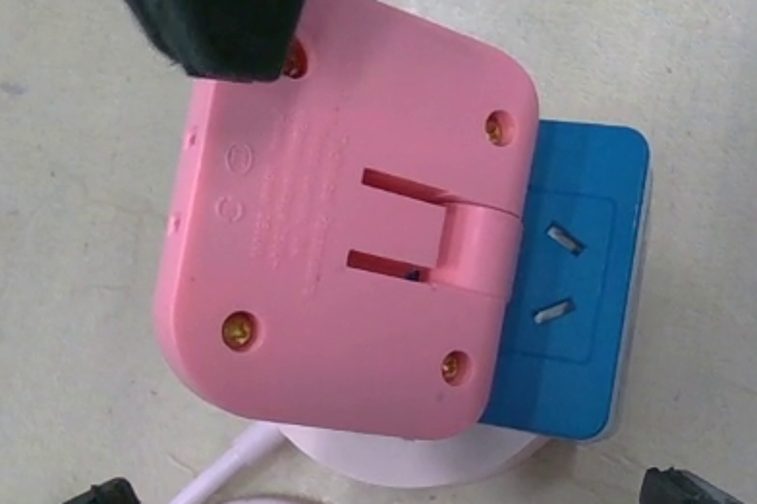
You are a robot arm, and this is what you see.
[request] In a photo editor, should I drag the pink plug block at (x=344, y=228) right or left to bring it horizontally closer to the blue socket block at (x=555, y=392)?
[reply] right
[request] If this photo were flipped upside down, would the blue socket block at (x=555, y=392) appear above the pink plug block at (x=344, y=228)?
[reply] yes
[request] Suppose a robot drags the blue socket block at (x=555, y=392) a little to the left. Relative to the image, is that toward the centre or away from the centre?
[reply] toward the centre
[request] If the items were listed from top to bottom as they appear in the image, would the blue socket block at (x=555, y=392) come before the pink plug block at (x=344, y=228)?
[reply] no
